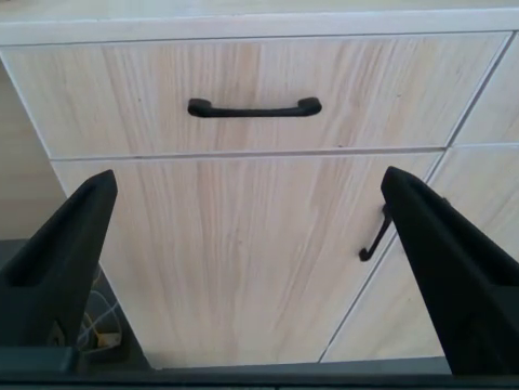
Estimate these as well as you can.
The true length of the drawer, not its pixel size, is 43.4 centimetres.
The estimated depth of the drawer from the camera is 37.0 centimetres.
